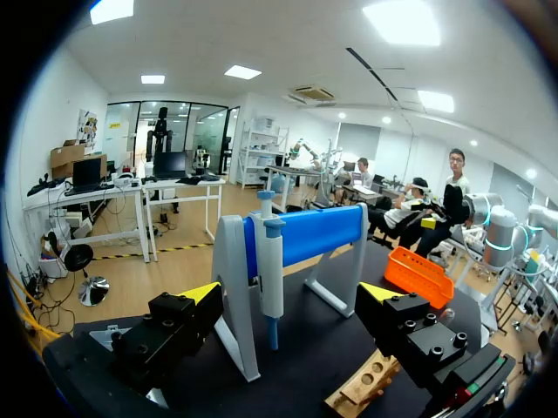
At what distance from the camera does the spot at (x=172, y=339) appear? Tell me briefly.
Looks like 0.05 m.
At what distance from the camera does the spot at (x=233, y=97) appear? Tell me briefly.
Looks like 4.44 m.
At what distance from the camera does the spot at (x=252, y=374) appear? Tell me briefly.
Looks like 0.22 m.
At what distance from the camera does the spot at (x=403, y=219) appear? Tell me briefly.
Looks like 2.12 m.
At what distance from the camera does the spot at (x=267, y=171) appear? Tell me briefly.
Looks like 4.63 m.
